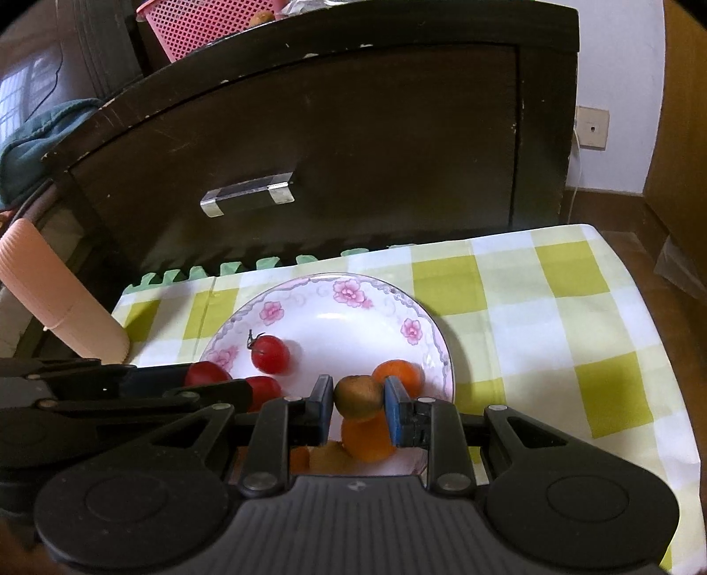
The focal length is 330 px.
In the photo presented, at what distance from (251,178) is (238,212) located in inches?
1.66

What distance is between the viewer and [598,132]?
18.78 inches

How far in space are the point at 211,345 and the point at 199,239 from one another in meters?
0.143

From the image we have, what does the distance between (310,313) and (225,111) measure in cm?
17.8

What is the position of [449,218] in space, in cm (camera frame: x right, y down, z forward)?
(8.1, -7.7, 27.3)

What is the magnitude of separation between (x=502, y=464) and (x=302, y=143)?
0.806 feet

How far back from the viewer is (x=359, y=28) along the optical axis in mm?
156

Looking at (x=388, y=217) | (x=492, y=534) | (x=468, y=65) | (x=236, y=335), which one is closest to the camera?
(x=492, y=534)

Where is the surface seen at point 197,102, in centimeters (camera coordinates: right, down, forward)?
(-12.6, -16.2, 20.3)

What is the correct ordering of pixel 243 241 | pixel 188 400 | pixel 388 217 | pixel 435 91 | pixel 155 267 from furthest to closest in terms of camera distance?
pixel 155 267 > pixel 243 241 > pixel 388 217 > pixel 435 91 > pixel 188 400

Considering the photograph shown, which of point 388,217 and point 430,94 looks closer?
point 430,94

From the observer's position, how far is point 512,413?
83 millimetres

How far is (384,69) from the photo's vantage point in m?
0.180

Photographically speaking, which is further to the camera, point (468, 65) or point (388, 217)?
point (388, 217)

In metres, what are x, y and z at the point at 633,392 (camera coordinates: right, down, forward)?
(0.194, 0.060, 0.163)

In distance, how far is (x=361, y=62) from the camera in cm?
17.7

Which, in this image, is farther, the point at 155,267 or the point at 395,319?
the point at 155,267

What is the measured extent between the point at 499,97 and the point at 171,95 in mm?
251

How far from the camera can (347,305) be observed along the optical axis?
0.251m

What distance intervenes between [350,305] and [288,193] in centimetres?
10.3

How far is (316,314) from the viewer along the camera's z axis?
0.846 ft

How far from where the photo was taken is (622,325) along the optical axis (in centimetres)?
19.2

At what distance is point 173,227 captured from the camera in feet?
1.013
